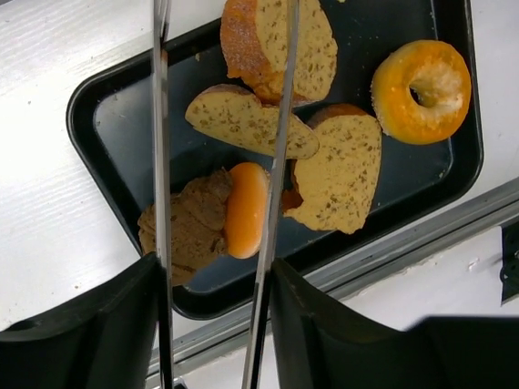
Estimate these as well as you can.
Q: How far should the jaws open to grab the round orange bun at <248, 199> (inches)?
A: 1.2 in
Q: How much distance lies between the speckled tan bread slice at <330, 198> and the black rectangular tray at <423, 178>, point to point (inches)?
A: 4.8 in
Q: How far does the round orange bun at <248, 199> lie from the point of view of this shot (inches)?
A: 11.5 in
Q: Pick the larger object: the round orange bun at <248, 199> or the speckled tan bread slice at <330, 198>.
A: The speckled tan bread slice
